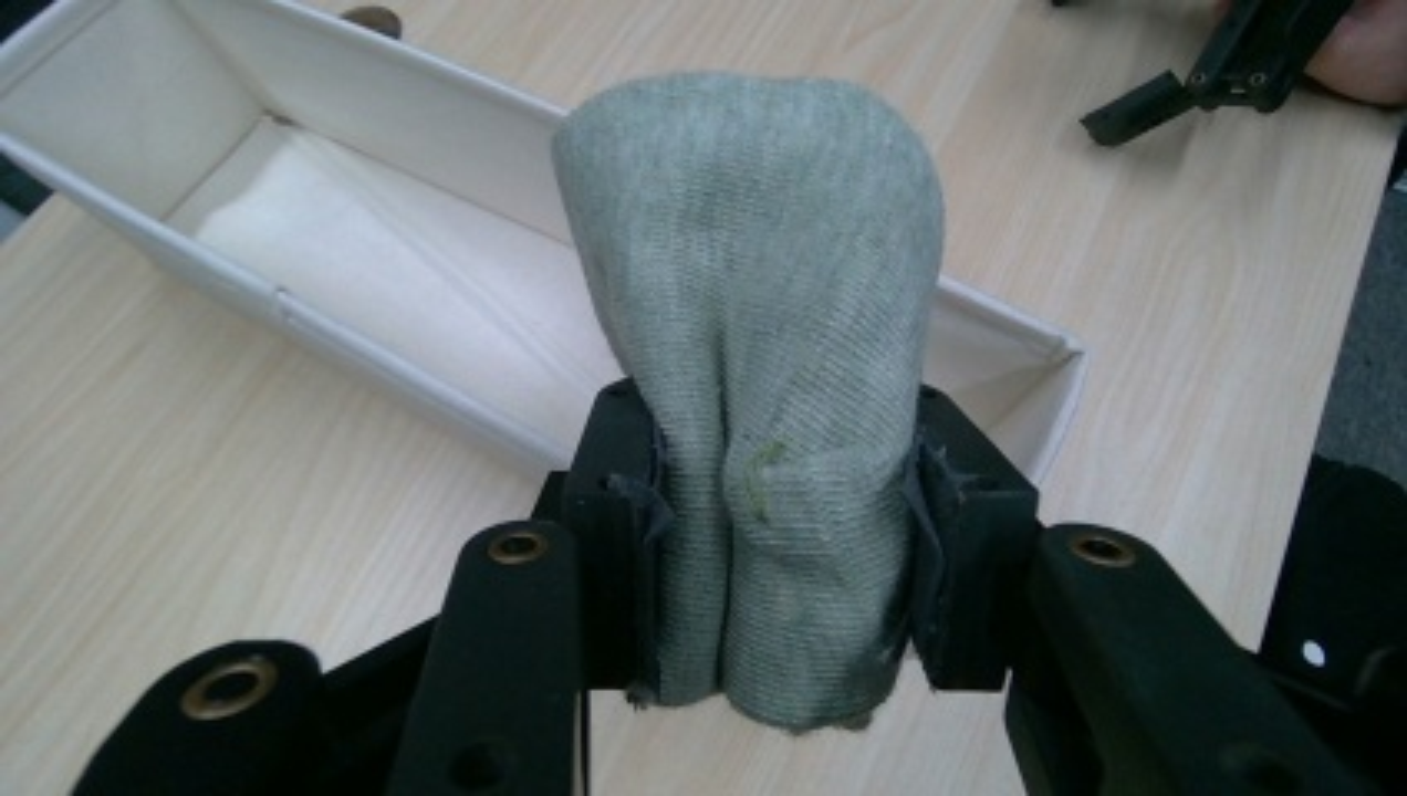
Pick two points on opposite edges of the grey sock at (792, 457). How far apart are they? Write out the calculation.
Real size ≈ 8.1 cm
Edge pixels: (730, 74), (837, 725)
Apparent size = √((837 − 730)² + (725 − 74)²) = 660 px
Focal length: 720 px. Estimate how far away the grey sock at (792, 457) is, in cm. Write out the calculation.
Distance = focal length × real size / apparent size = 720 × 8.1 / 660 = 8.8 cm
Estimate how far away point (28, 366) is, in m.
0.345
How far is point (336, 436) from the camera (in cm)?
32.1
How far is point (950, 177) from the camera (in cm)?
35.3
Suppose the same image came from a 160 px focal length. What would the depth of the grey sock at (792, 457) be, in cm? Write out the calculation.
Distance = focal length × real size / apparent size = 160 × 8.1 / 660 = 2.0 cm
